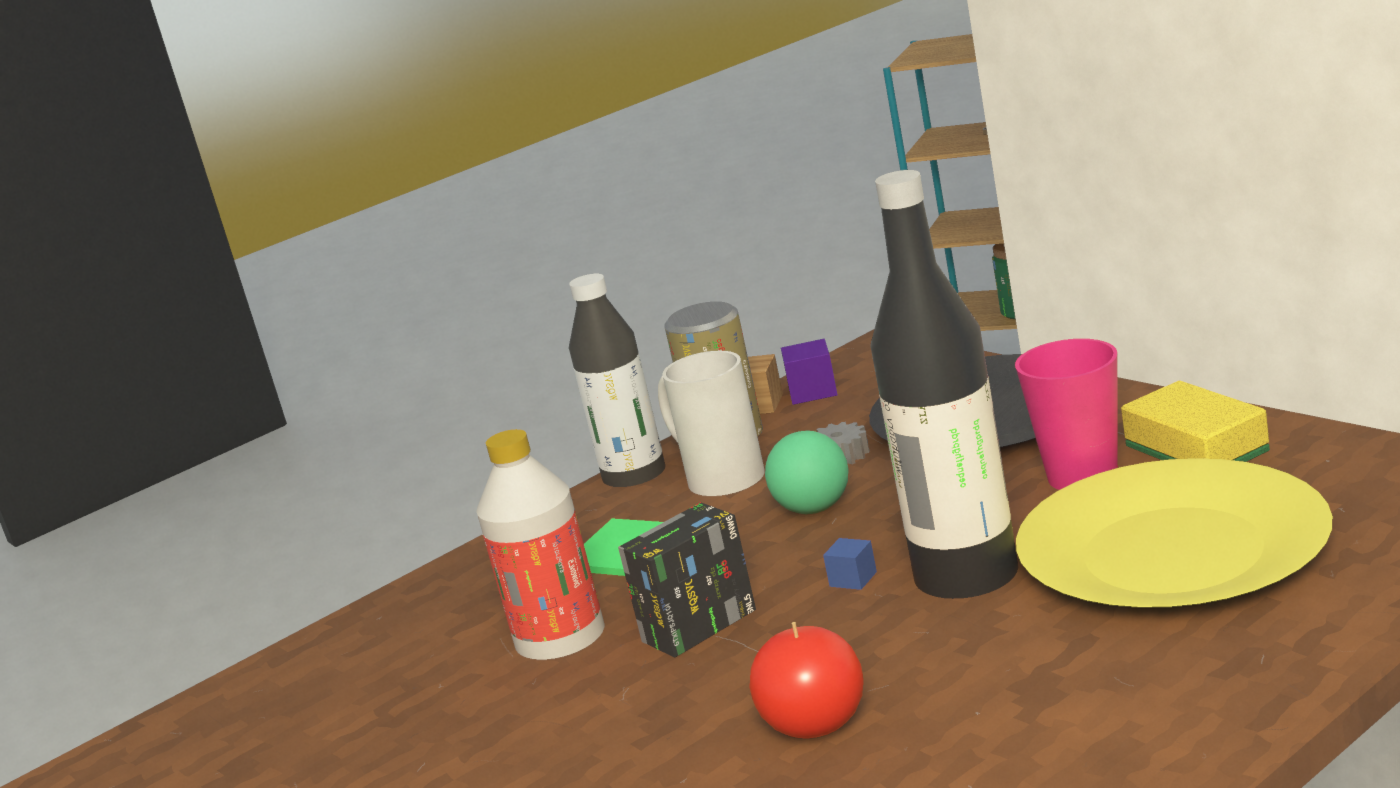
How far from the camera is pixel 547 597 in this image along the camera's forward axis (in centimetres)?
128.7

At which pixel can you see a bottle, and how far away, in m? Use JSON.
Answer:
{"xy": [938, 412], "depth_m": 1.208}

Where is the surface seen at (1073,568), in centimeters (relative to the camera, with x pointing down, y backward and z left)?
(12.2, -125.3, -26.2)

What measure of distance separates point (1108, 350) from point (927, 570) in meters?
0.24

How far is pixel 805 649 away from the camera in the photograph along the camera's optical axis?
111.6cm

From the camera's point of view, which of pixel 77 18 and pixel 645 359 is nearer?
pixel 77 18

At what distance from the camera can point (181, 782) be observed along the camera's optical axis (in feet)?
4.11

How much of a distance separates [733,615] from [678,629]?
5.0 centimetres

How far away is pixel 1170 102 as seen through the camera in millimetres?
1665

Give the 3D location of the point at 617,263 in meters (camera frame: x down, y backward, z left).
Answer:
(-0.360, -4.921, 0.227)

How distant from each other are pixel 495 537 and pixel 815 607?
23.6 centimetres

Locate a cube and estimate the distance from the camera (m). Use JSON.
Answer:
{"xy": [809, 371], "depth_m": 1.639}

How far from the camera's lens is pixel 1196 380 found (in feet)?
5.82

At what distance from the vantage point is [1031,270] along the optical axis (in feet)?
6.20

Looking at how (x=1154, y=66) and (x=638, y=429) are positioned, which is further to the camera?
(x=1154, y=66)

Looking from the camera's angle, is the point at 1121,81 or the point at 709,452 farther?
the point at 1121,81

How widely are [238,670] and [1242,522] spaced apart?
76.6cm

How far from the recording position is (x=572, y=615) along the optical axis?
51.13 inches

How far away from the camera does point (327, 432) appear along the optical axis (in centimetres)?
417.0
